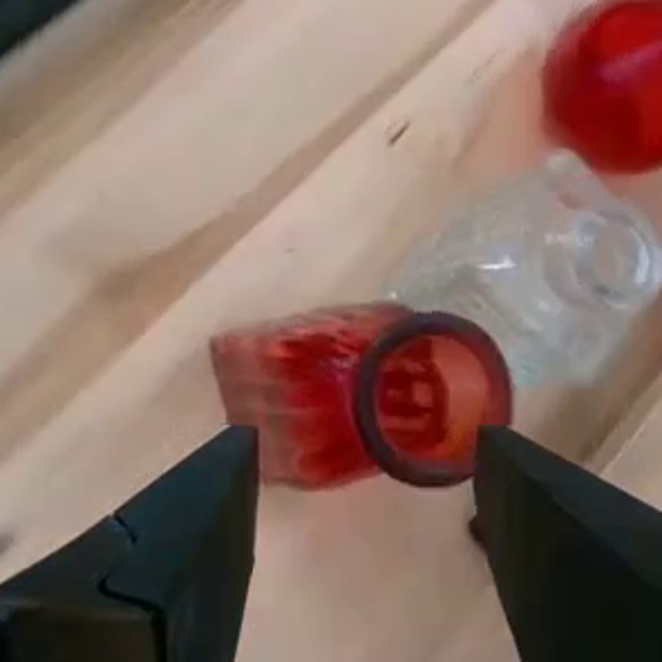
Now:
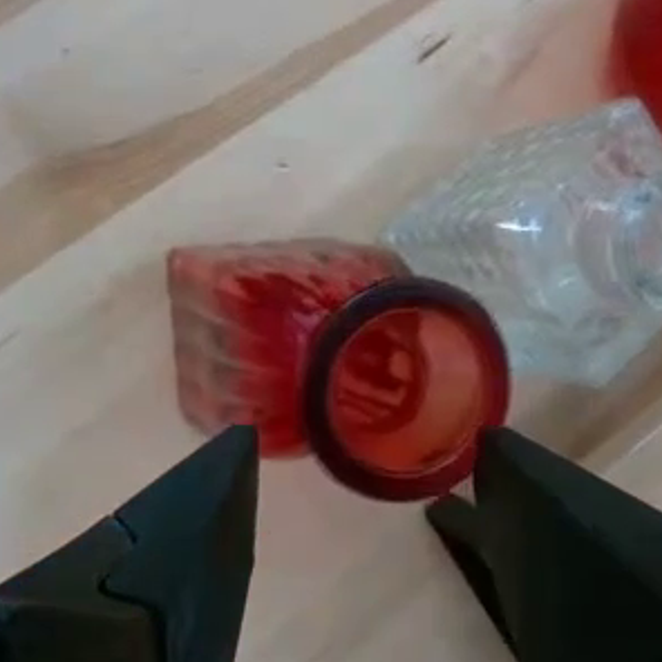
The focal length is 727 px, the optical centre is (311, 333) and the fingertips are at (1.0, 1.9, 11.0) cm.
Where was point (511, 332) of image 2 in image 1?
[508, 351]
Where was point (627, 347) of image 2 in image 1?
[605, 348]
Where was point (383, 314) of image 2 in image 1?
[403, 346]
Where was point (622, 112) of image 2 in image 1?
[561, 160]
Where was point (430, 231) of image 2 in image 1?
[425, 283]
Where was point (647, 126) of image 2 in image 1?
[583, 167]
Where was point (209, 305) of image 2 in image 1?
[256, 371]
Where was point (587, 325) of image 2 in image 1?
[569, 337]
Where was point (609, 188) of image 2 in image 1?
[562, 223]
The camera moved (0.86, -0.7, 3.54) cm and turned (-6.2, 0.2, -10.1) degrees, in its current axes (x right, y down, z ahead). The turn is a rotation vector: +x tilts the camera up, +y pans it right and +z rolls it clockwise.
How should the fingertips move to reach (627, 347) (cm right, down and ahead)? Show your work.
Match in image 1: (605, 348)
Lens distortion: small
With the camera's turn undone = (605, 348) rotated by (6.2, -0.2, 10.1) degrees = (602, 321)
Parallax in y = 321 - 347 = -26 px
Pixels from centre = 321 - 333 = -12 px
Depth = (focal length * move down - pixels from centre * move ahead) / parallax = (727 * (-0.7) - (-12) * 3.54) / (-26) = (-508.9 - (-42.48)) / (-26) = -466.42 / (-26) = 17.9 cm
Right of the camera = (x - centre x) * depth / focal length = (627 - 311) * 17.9 / 727 = 7.8 cm
Down from the camera = (y - centre y) * depth / focal length = (347 - 333) * 17.9 / 727 = 0.3 cm
Offset = (right, down, depth) - fingertips = (7.8, 0.3, 17.9) - (1.0, 1.9, 11.0) = (6.8, -1.6, 6.9) cm
Would the fingertips close on that exact spot? no
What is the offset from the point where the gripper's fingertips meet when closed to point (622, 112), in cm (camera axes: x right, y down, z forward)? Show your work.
Match in image 1: (561, 160)
Lens distortion: small
With the camera's turn undone = (561, 160) rotated by (6.2, -0.2, 10.1) degrees = (600, 123)
Parallax in x = 600 - 622 = -22 px
Pixels from centre = 600 - 311 = 289 px
Depth = (focal length * move right - pixels from centre * move ahead) / parallax = (727 * 0.86 - 289 * 3.54) / (-22) = (625.22 - 1023.06) / (-22) = -397.84 / (-22) = 18.1 cm
Right of the camera = (x - centre x) * depth / focal length = (622 - 311) * 18.1 / 727 = 7.7 cm
Down from the camera = (y - centre y) * depth / focal length = (112 - 333) * 18.1 / 727 = -5.5 cm
Offset = (right, down, depth) - fingertips = (7.7, -5.5, 18.1) - (1.0, 1.9, 11.0) = (6.7, -7.4, 7.1) cm
Would the fingertips close on that exact spot? no
